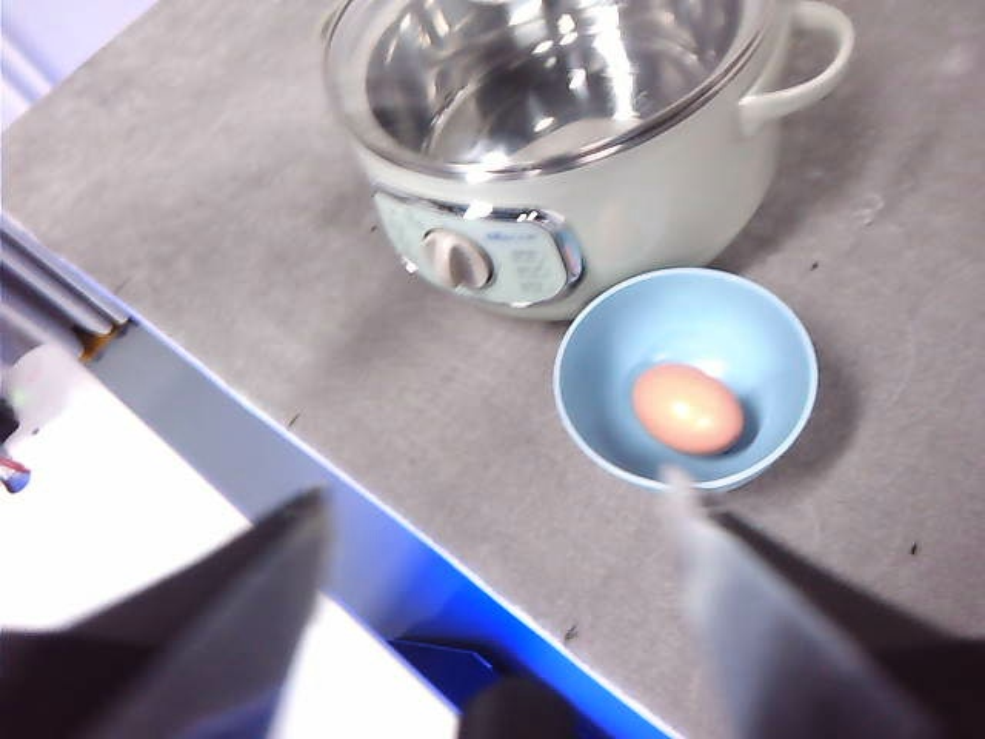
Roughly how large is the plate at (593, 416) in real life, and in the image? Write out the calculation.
Real span ≈ 12.2 cm
Opposite edges: (553, 379), (819, 379)
Span in pixels = 819 - 553 = 266 px
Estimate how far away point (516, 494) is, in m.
0.377
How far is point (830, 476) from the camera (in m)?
0.343
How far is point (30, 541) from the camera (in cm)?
44.6
